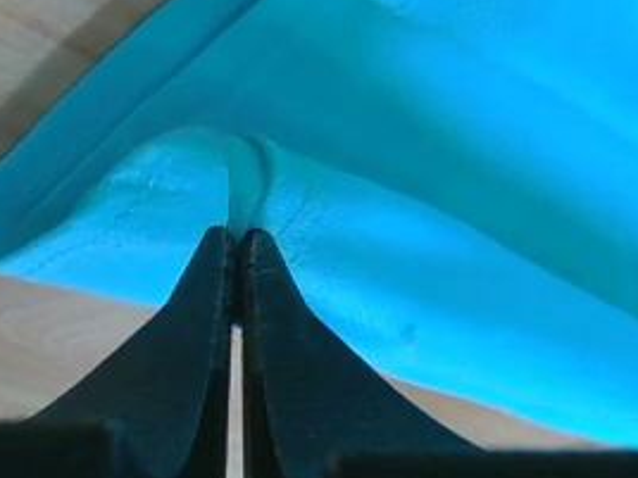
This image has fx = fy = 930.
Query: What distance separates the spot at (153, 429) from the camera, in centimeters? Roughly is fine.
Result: Approx. 7 centimeters
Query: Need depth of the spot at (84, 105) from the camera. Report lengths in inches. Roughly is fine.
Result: Approx. 7 inches
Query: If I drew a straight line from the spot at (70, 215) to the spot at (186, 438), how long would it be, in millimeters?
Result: Approx. 119 millimeters
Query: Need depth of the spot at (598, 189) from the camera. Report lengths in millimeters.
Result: Approx. 248 millimeters
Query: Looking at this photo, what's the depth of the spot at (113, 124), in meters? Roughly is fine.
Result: Approx. 0.18 meters
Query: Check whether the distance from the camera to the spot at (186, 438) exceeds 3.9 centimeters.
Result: Yes
